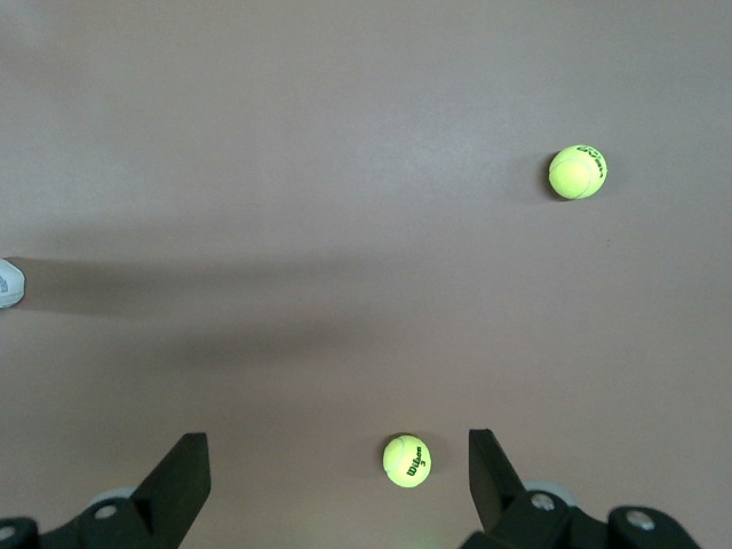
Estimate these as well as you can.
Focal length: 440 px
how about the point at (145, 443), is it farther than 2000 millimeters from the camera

No.

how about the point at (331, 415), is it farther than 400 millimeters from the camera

Yes.

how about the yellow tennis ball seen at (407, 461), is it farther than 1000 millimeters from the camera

No.

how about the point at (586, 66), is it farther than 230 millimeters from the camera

Yes.

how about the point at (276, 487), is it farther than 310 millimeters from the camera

Yes.

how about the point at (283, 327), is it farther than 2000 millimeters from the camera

No.

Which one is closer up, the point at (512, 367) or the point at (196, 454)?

The point at (196, 454).

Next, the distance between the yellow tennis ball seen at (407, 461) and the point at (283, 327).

254 millimeters.

